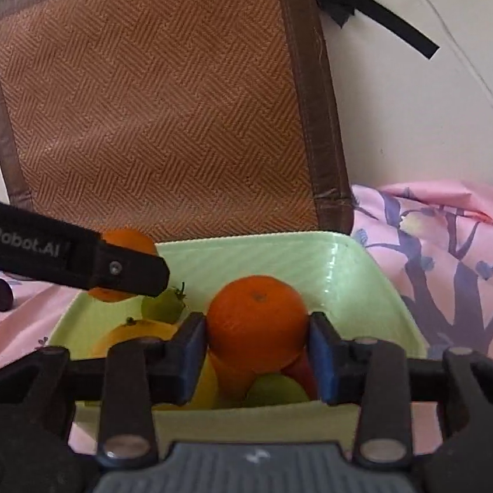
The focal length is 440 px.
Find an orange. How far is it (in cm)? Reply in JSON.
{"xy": [256, 320], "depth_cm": 13.7}
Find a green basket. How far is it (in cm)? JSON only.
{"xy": [327, 267], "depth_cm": 29.0}
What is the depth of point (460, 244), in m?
0.380
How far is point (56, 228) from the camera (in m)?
0.111
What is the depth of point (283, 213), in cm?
42.2
